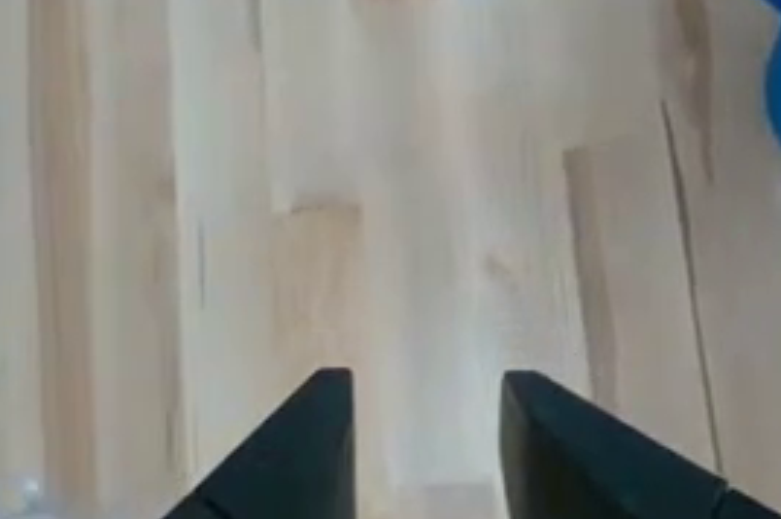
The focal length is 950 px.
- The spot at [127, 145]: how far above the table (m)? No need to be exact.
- 0.00 metres
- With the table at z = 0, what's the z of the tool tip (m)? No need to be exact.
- 0.29 metres
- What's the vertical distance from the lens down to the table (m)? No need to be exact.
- 0.40 metres
